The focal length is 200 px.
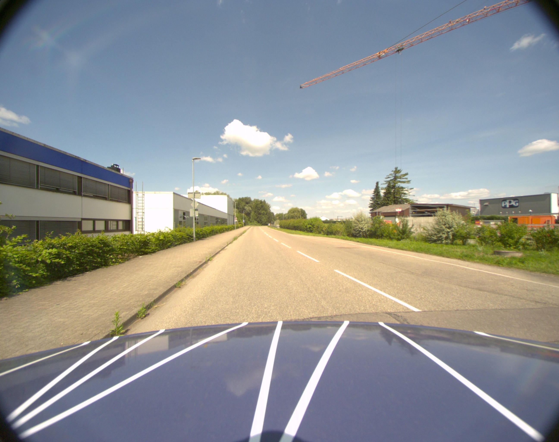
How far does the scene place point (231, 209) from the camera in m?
60.9

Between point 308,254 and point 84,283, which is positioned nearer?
point 84,283

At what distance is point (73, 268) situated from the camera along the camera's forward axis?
5.36 metres

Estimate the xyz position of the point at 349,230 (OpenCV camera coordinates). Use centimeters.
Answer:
(776, 83, 2210)

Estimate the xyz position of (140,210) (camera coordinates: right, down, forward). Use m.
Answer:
(-12.67, -1.16, 17.81)

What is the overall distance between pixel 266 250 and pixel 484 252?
10.8 m

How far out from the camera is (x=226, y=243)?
15.5m

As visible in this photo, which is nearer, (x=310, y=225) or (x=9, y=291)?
(x=9, y=291)

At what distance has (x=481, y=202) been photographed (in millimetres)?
74579

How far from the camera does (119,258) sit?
744 centimetres

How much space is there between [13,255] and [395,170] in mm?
76103

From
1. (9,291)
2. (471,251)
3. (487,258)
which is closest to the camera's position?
(9,291)

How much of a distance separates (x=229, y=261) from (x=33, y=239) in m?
10.6

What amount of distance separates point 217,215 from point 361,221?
27682 mm

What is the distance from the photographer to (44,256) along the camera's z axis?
4.74 meters

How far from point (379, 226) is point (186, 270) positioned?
17.3m

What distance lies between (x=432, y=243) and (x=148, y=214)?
2336 centimetres

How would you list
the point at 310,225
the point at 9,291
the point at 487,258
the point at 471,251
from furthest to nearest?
the point at 310,225, the point at 471,251, the point at 487,258, the point at 9,291

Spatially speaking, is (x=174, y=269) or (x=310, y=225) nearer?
(x=174, y=269)

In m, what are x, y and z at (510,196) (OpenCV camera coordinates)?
(79.68, -9.27, 68.07)

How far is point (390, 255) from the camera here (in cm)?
1013

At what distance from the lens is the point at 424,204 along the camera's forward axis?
33695 millimetres

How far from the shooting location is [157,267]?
719 cm
